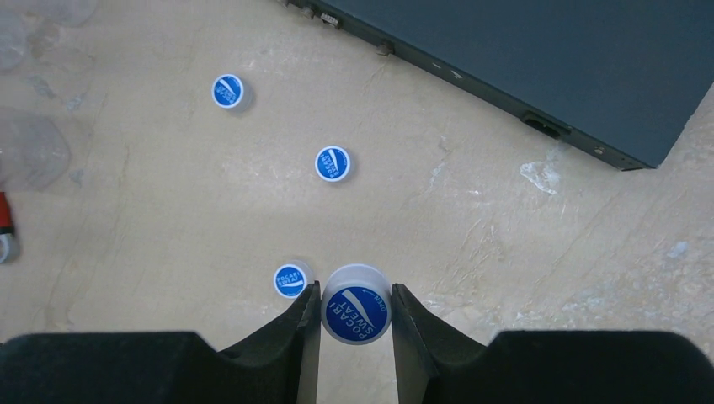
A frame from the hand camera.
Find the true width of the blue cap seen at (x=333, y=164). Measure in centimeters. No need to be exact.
3

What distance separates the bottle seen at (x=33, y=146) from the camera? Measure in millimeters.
342

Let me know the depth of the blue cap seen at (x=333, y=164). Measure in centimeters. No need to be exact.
29

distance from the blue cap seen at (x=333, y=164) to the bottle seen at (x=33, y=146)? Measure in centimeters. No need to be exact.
29

